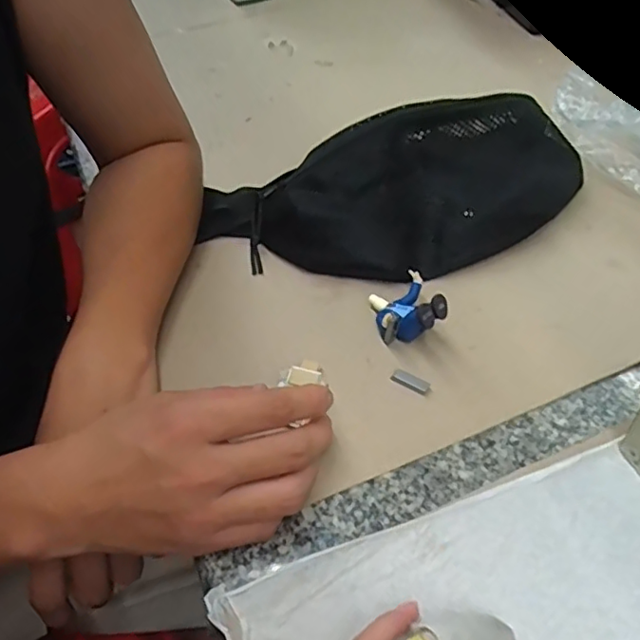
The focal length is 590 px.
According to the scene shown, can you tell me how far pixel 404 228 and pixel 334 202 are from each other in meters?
0.055

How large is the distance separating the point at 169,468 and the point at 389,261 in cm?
23.1

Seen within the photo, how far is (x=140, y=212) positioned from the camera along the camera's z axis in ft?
1.358

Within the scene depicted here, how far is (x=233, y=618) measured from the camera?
0.282m

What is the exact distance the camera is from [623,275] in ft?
1.381

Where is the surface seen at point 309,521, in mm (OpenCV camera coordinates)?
(-6, 107, 314)

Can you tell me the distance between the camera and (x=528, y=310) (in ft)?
1.340

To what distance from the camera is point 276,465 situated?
0.962 feet

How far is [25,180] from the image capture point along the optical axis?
36.5cm

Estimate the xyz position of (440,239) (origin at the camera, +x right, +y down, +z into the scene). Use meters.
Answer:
(0.089, -0.060, 0.439)

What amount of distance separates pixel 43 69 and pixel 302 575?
31.9cm

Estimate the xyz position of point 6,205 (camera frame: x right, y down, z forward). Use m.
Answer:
(-0.192, -0.070, 0.362)

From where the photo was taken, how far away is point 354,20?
2.638 ft

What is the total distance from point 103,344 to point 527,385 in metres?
0.257

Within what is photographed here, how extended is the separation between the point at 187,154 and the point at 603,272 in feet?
1.073

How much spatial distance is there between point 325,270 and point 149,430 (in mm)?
202

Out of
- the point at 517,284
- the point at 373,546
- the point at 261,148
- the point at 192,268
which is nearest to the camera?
the point at 373,546

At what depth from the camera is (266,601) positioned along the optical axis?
0.934 feet

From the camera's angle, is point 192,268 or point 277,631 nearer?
point 277,631

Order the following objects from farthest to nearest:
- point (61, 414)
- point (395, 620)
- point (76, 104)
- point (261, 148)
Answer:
point (261, 148), point (76, 104), point (61, 414), point (395, 620)

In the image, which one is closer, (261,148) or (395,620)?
(395,620)

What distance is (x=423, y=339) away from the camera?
1.301 ft

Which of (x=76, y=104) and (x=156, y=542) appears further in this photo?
(x=76, y=104)
